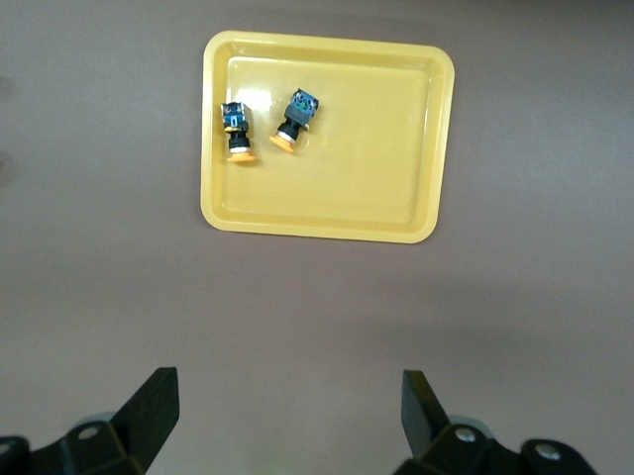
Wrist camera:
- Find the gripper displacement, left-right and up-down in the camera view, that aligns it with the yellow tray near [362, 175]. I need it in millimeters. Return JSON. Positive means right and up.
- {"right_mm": 76, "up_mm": 106}
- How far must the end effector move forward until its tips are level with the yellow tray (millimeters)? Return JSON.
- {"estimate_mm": 408}
